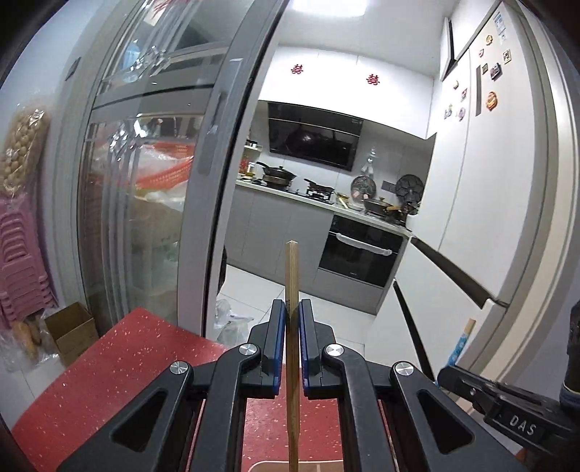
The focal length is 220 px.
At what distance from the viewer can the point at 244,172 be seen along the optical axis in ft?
7.219

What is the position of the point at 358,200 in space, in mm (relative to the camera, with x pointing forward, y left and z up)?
(2100, -648, 465)

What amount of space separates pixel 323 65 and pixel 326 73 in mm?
108

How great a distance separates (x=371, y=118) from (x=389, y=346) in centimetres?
169.0

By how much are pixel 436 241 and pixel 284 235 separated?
4.129 feet

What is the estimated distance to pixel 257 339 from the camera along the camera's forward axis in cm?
9.2

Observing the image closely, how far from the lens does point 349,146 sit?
196.2 centimetres

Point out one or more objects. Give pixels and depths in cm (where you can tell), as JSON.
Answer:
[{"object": "cardboard box", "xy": [70, 326]}, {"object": "glass sliding door", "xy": [145, 218]}, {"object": "plain wooden chopstick", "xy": [291, 276], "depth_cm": 13.4}]

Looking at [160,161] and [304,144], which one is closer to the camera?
[160,161]

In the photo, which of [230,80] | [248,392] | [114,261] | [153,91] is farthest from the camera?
[114,261]

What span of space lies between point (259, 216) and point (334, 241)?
665mm

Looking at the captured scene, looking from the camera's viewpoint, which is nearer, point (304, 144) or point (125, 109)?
point (125, 109)

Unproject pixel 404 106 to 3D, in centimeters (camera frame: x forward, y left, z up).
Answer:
(144.7, -95.7, 120.3)

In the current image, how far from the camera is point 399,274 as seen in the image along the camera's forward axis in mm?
1172

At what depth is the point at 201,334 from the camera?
1.470 ft

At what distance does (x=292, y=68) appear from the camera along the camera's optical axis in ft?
5.249

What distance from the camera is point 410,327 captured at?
0.779 metres

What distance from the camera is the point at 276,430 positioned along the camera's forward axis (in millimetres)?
270
